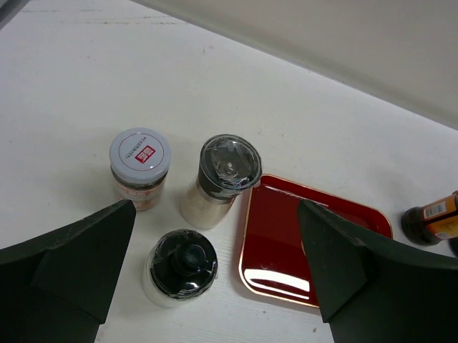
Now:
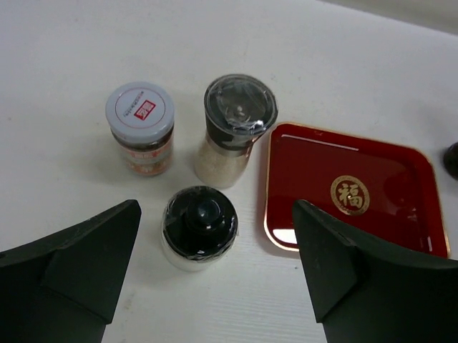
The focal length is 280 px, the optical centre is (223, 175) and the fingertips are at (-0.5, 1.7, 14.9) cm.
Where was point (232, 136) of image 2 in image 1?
[221, 189]
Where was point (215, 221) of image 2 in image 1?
[200, 265]
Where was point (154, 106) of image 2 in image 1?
[153, 152]
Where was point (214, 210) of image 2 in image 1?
[200, 255]
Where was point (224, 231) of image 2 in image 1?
[205, 274]
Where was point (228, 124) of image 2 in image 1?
[219, 179]
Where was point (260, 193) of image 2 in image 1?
[237, 237]
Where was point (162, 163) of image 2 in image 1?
[151, 201]
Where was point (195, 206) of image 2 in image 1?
[183, 250]
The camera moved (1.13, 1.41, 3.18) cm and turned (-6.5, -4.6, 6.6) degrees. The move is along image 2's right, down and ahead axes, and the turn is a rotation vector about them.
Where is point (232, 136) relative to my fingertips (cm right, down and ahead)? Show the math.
In image 1: (221, 189)
Lens distortion: small
Without the rotation = (221, 189) rotated by (6.5, 4.6, -6.6) degrees = (243, 156)
Disparity in y = 156 - 136 = 20 px
Pixels from centre = 156 - 175 = -19 px
Depth = (focal length · move down - pixels from centre · move ahead) / disparity = (280 · 1.41 - (-19) · 3.18) / 20 = (394.8 - (-60.42)) / 20 = 455.22 / 20 = 22.8 cm
Right of the camera = (x - centre x) · depth / focal length = (232 - 223) · 22.8 / 280 = 0.7 cm
Down from the camera = (y - centre y) · depth / focal length = (136 - 175) · 22.8 / 280 = -3.2 cm
From the fingertips = (right, down, depth) - fingertips = (0.7, -3.2, 22.8) - (-0.5, 1.7, 14.9) = (1.2, -4.9, 7.9) cm
Between the fingers? no
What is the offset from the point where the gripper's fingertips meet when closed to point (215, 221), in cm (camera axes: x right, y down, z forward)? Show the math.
In image 1: (200, 265)
Lens distortion: small
Without the rotation = (200, 265) rotated by (6.5, 4.6, -6.6) degrees = (231, 232)
Disparity in x = 231 - 215 = 16 px
Pixels from centre = 231 - 223 = 8 px
Depth = (focal length · move right - pixels from centre · move ahead) / disparity = (280 · 1.13 - 8 · 3.18) / 16 = (316.4 - 25.44) / 16 = 290.96 / 16 = 18.2 cm
Right of the camera = (x - centre x) · depth / focal length = (215 - 223) · 18.2 / 280 = -0.5 cm
Down from the camera = (y - centre y) · depth / focal length = (221 - 175) · 18.2 / 280 = 3.0 cm
From the fingertips = (right, down, depth) - fingertips = (-0.5, 3.0, 18.2) - (-0.5, 1.7, 14.9) = (0.0, 1.3, 3.3) cm
Between the fingers? no
